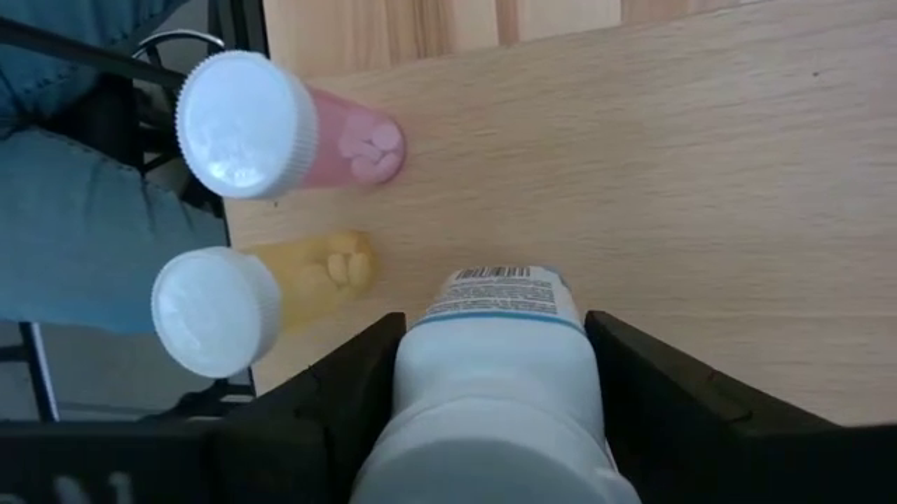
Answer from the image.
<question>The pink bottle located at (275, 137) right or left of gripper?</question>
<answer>left</answer>
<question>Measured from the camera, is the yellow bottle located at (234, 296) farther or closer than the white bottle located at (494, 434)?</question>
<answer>farther</answer>
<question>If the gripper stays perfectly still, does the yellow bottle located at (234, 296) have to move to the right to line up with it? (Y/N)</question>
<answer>Y</answer>
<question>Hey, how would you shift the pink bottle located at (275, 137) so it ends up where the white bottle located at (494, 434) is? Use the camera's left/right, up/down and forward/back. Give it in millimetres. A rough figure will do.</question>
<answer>right by 37, down by 44, back by 22</answer>
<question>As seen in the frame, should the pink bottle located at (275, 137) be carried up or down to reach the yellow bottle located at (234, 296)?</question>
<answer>down</answer>
